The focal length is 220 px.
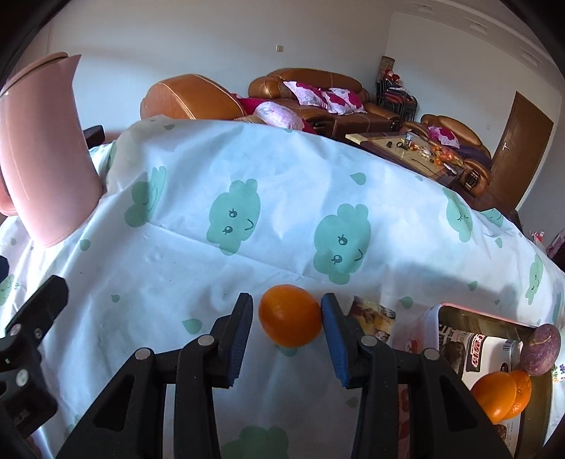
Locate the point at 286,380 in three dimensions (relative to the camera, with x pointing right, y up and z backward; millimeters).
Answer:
(1, -82, -111)

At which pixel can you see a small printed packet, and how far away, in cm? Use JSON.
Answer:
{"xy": [374, 317], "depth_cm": 11.1}

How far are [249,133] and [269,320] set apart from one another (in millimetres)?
169

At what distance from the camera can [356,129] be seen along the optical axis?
2091 millimetres

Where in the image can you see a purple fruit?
[540,349]

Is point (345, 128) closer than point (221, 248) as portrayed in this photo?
No

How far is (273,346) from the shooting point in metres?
0.125

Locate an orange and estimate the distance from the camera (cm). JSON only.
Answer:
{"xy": [290, 315], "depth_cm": 9.8}

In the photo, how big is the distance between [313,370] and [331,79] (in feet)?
10.425

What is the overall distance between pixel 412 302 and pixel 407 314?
0.047 feet

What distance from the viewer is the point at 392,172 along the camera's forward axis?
6.68 inches

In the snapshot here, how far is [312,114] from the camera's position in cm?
167.1

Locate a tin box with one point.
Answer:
(509, 328)

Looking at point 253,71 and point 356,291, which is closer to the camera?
point 356,291

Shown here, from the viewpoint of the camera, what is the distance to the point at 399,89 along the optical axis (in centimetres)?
266.0

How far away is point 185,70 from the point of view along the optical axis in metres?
1.431

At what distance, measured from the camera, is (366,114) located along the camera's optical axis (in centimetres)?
239.0

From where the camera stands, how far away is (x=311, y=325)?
0.324 feet

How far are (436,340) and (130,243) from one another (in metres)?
0.236

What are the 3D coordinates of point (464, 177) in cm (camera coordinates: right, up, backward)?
(246.2, 90.0, -212.1)

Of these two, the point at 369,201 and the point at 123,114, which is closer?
the point at 369,201
